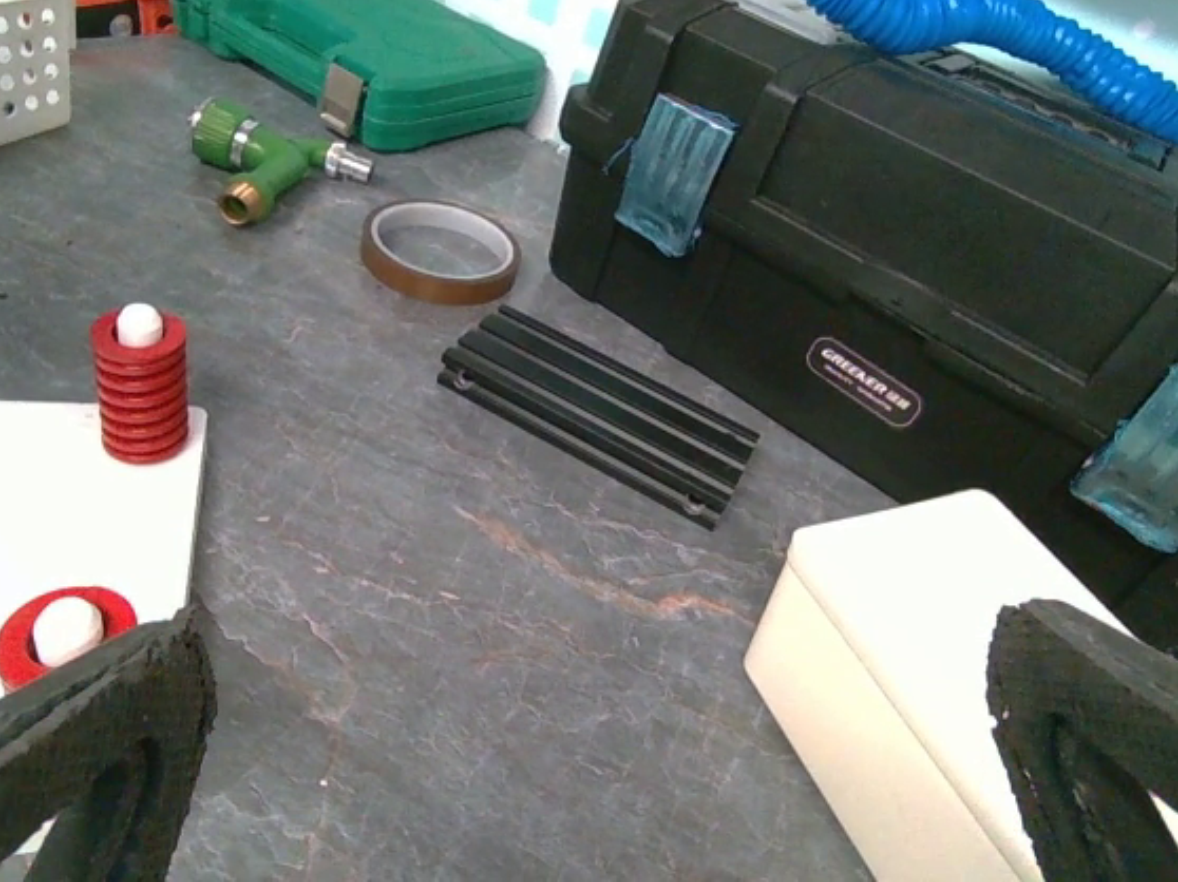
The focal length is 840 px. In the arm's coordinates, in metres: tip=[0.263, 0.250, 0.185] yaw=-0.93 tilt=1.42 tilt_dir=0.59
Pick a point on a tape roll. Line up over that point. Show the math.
Tape roll: pixel (416, 281)
Going straight down, the gripper lands: below the picture
Gap right in the picture ≈ -0.039 m
Gap up in the picture ≈ 0.344 m
Picture right, in the arm's axes = (cos(yaw), sin(yaw)) = (cos(-0.93), sin(-0.93)) = (0.598, -0.802)
Picture up, in the arm's axes = (-sin(yaw), cos(yaw)) = (0.802, 0.598)
Move = gap right · picture right + gap up · picture up = -0.039 · (0.598, -0.802) + 0.344 · (0.802, 0.598) = (0.253, 0.237) m
Target = tip + move = (0.263, 0.250) + (0.253, 0.237) = (0.516, 0.487) m
Distance to move = √(0.253² + 0.237²) = 0.347 m
Lined up to begin with (within 0.02 m)? 0.347 ≥ 0.02, so no
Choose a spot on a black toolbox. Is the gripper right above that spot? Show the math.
Black toolbox: pixel (946, 269)
Going straight down, the gripper lands: below the picture
Gap right in the picture ≈ 0.185 m
Gap up in the picture ≈ 0.268 m
Picture right, in the arm's axes = (cos(yaw), sin(yaw)) = (cos(-0.93), sin(-0.93)) = (0.598, -0.802)
Picture up, in the arm's axes = (-sin(yaw), cos(yaw)) = (0.802, 0.598)
Move = gap right · picture right + gap up · picture up = 0.185 · (0.598, -0.802) + 0.268 · (0.802, 0.598) = (0.326, 0.012) m
Target = tip + move = (0.263, 0.250) + (0.326, 0.012) = (0.589, 0.262) m
Distance to move = √(0.326² + 0.012²) = 0.326 m
Lined up (within 0.02 m)? 0.326 ≥ 0.02, so no
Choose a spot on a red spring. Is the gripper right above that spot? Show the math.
Red spring: pixel (140, 380)
Going straight down, the gripper lands: below the picture
Gap right in the picture ≈ -0.115 m
Gap up in the picture ≈ 0.172 m
Picture right, in the arm's axes = (cos(yaw), sin(yaw)) = (cos(-0.93), sin(-0.93)) = (0.598, -0.802)
Picture up, in the arm's axes = (-sin(yaw), cos(yaw)) = (0.802, 0.598)
Move = gap right · picture right + gap up · picture up = -0.115 · (0.598, -0.802) + 0.172 · (0.802, 0.598) = (0.069, 0.195) m
Target = tip + move = (0.263, 0.250) + (0.069, 0.195) = (0.332, 0.445) m
Distance to move = √(0.069² + 0.195²) = 0.207 m
Lined up (within 0.02 m)? 0.207 ≥ 0.02, so no
